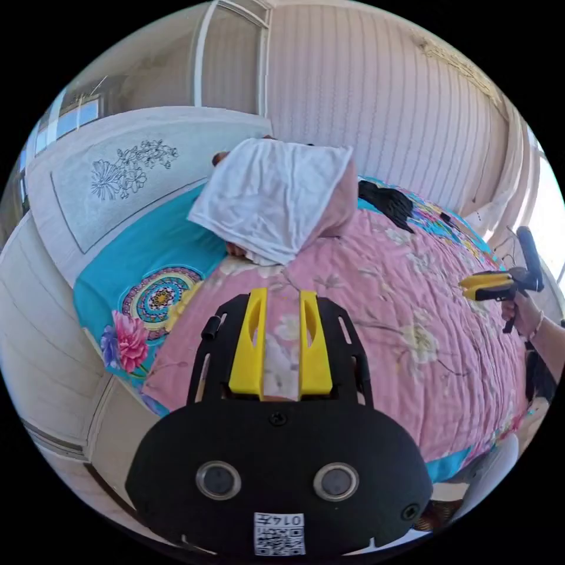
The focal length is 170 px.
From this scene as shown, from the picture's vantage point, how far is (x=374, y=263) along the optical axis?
0.443 metres

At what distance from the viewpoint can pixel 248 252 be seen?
0.396 meters

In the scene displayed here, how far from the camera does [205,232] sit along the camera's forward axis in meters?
0.545

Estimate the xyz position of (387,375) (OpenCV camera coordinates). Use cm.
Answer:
(18.9, 15.9, 24.6)

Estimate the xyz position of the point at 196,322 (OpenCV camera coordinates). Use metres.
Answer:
(-0.175, 0.067, 0.298)

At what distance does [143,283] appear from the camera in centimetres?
37.7

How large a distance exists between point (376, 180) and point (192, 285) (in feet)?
7.207

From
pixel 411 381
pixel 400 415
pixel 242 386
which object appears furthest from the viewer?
pixel 411 381

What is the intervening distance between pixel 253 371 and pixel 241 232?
0.360 m

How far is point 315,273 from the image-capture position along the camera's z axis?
40.1 cm

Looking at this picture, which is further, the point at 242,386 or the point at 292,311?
the point at 292,311

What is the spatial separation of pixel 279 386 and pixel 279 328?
102 mm

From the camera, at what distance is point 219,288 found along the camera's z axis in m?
0.359

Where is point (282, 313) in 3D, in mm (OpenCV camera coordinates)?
(-5, 47, 317)

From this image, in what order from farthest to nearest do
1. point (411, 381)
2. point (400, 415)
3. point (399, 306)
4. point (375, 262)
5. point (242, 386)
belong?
point (375, 262) → point (399, 306) → point (411, 381) → point (400, 415) → point (242, 386)

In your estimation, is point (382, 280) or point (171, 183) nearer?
point (382, 280)

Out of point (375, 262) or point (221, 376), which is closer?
point (221, 376)

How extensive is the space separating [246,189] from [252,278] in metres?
0.210

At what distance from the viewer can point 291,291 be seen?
0.357 meters

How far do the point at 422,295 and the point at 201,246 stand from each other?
70.2 cm

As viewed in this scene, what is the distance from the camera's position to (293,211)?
1.176ft

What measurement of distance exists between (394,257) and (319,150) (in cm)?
40.9

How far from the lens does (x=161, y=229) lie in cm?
57.2
